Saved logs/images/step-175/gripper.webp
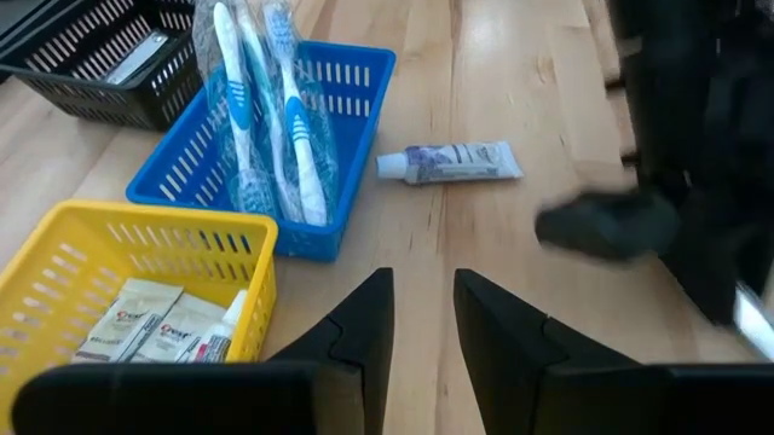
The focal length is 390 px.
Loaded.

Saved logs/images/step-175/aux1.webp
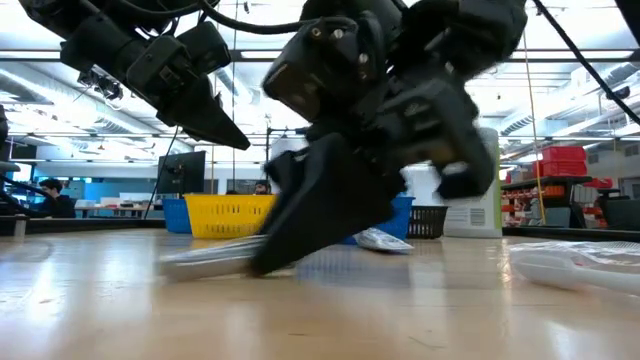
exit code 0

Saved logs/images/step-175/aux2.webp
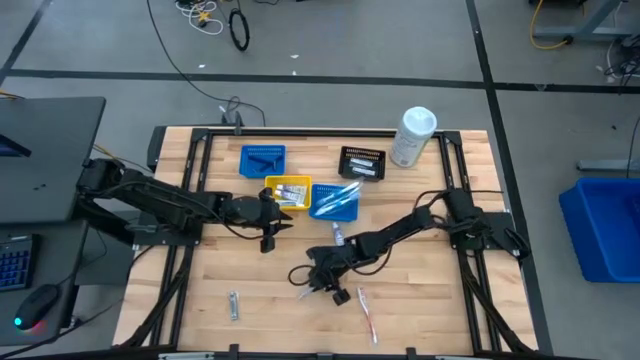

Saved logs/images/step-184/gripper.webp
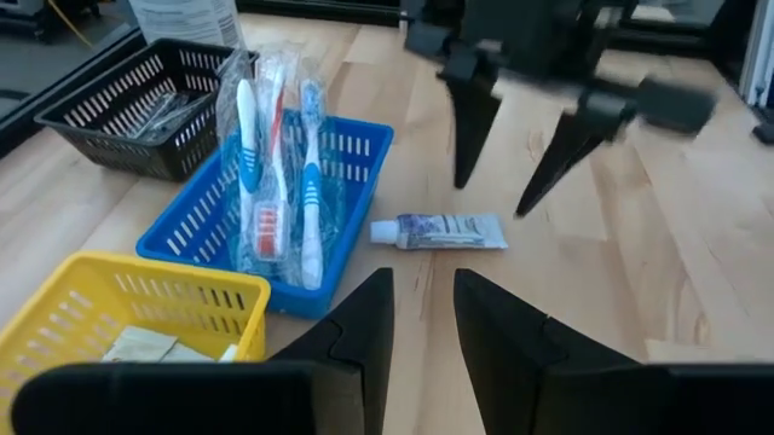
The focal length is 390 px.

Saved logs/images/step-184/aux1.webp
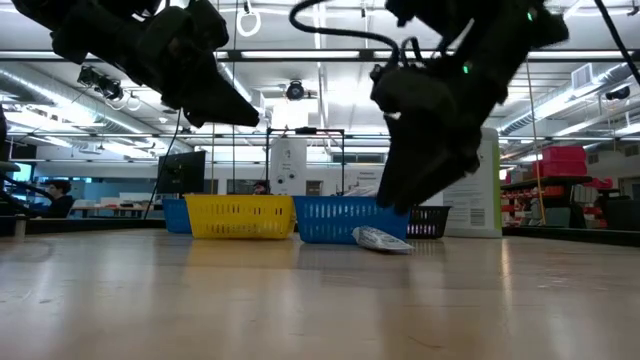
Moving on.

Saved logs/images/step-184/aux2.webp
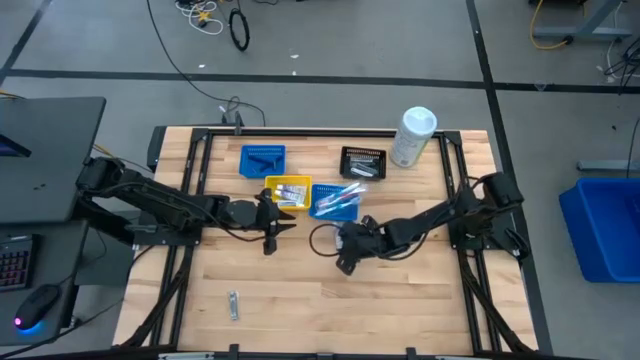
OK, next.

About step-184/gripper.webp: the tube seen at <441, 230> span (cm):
10.1
